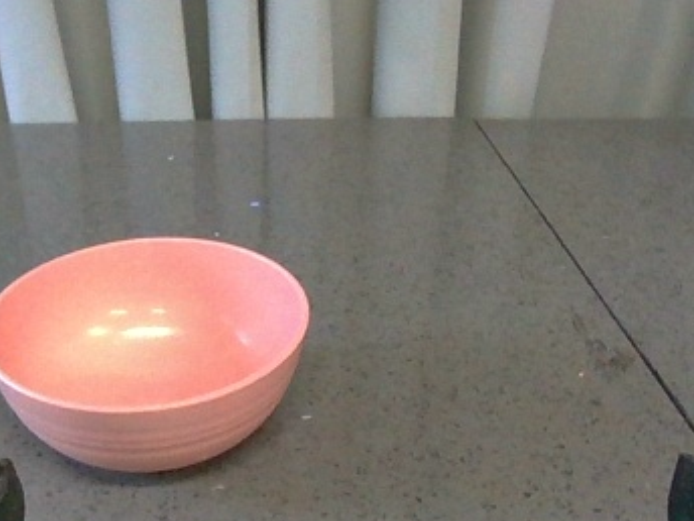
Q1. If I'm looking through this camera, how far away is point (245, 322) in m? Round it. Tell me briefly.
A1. 0.38m, roughly.

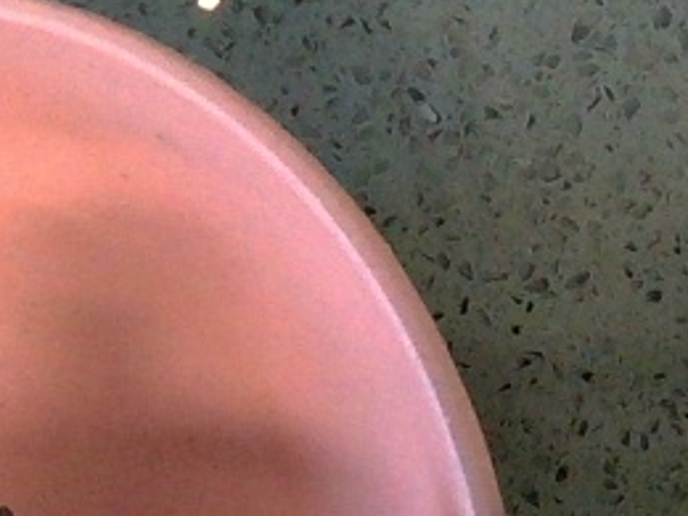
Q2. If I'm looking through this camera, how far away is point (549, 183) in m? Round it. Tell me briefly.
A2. 0.15m, roughly.

